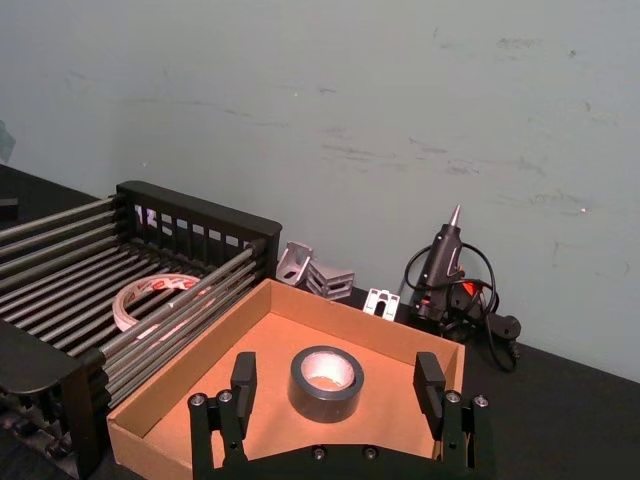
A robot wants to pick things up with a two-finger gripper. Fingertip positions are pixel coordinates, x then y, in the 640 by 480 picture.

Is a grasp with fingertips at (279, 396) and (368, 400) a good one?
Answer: Yes

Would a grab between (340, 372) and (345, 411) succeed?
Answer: No

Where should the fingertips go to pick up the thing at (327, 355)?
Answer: [[276, 380], [372, 397]]

